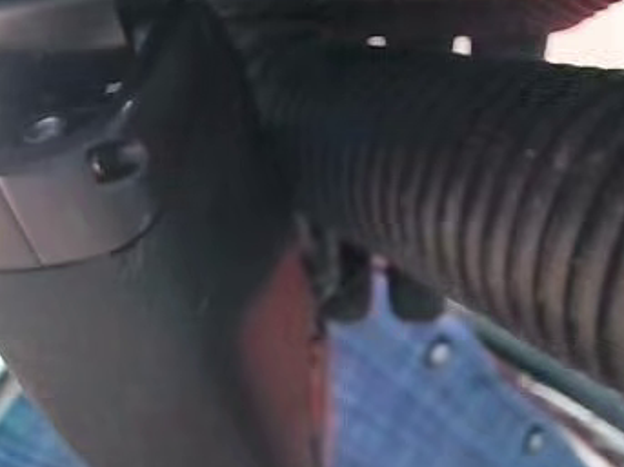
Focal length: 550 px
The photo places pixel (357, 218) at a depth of 72 millimeters.
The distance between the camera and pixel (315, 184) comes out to 76 millimeters.
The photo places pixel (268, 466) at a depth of 83 millimeters.
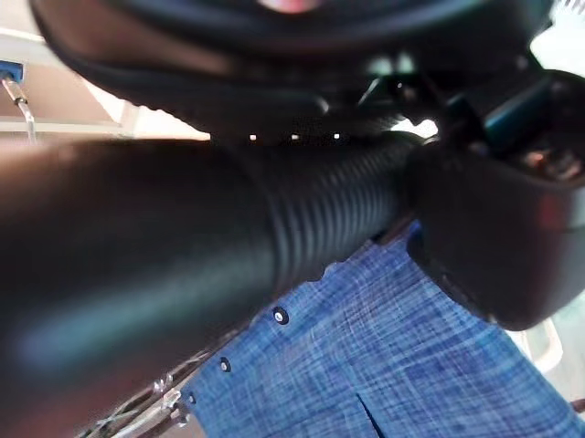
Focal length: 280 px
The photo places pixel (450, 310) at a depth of 158 millimeters.
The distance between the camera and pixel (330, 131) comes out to 64 millimeters.
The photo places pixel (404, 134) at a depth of 74 millimeters.
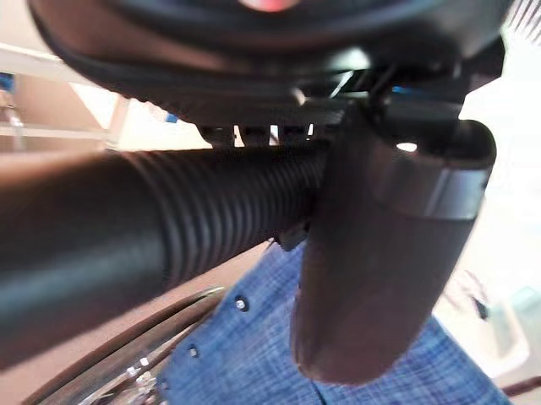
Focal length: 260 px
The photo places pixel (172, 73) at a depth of 47 millimeters.
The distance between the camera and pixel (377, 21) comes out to 39 millimeters.
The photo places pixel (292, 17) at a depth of 38 millimeters.
